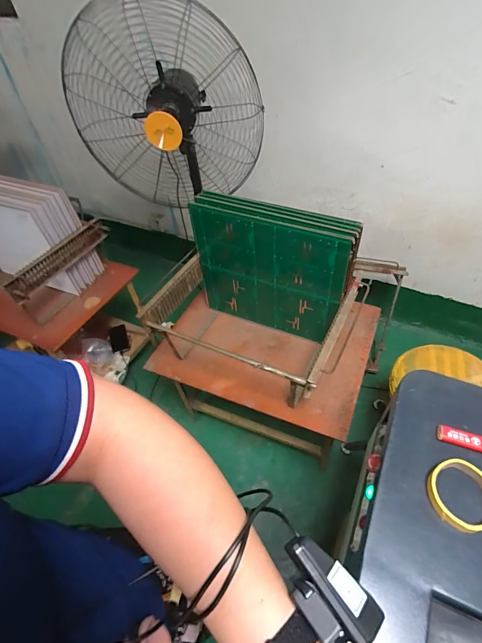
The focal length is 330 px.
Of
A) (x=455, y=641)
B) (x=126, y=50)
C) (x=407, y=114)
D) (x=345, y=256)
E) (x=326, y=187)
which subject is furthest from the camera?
(x=326, y=187)

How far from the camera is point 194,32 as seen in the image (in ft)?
2.84

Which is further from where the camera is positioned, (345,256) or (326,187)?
(326,187)

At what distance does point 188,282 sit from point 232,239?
20.2cm

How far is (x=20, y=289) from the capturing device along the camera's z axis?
43.07 inches

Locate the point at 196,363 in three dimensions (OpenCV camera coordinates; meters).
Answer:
(-0.139, 0.138, 1.078)

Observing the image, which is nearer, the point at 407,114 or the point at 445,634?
the point at 445,634

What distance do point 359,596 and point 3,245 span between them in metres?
1.49

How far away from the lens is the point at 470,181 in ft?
3.85

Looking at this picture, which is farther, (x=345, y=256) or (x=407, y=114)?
(x=407, y=114)

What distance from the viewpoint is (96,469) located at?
0.25 m

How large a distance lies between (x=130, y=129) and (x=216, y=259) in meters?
0.51

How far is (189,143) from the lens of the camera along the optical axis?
3.756 feet

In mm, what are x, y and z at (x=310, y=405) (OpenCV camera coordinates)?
(200, 240, 926)

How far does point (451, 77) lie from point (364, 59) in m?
0.26

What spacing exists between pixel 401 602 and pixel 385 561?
0.04 meters

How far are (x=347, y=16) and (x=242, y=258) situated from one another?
68.1 cm

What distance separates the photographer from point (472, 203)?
1213 mm

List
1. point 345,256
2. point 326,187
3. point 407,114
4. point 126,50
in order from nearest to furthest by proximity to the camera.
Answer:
point 345,256, point 126,50, point 407,114, point 326,187

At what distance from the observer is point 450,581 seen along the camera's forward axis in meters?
0.39

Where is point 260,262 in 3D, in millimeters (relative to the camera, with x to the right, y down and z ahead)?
(59, -167, 965)

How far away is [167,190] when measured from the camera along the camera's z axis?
4.275 ft

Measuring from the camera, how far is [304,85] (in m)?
1.21
